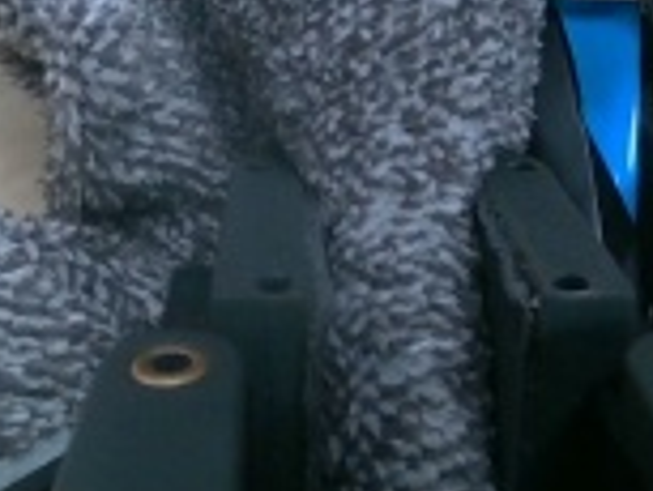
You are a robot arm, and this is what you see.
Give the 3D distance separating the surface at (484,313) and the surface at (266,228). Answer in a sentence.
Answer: I get 0.7 in.
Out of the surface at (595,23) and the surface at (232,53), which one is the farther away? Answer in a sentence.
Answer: That's the surface at (595,23).
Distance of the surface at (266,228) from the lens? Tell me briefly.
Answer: Depth: 2.9 in.
